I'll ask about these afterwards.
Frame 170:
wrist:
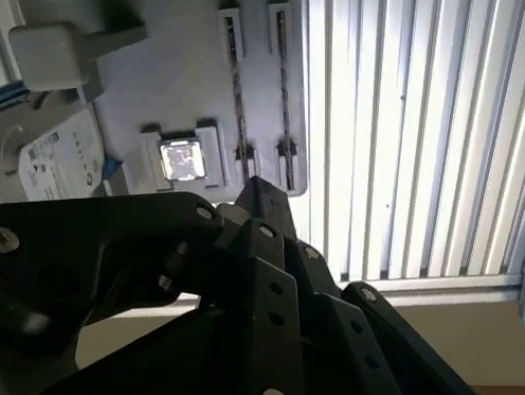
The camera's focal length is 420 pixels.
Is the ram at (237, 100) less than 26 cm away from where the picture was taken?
No.
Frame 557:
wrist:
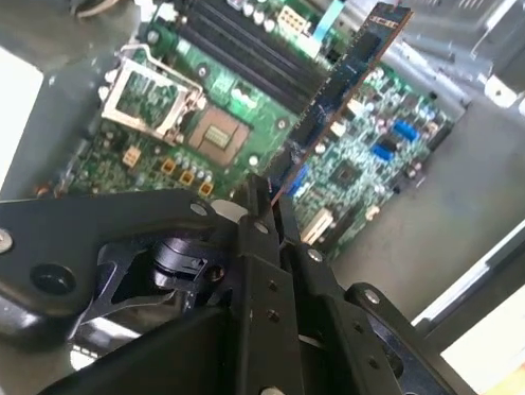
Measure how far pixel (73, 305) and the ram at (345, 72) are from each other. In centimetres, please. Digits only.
11.7
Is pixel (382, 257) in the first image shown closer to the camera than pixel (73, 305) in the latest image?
No.
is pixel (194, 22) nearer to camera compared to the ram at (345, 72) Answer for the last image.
No.
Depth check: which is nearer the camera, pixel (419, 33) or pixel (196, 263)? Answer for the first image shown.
pixel (196, 263)
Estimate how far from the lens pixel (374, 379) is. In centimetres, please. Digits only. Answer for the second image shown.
7.5
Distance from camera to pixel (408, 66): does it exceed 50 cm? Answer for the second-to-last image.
No.
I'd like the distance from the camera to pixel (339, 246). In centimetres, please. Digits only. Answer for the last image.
39.6
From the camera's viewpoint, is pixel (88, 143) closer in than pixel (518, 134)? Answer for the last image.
No.
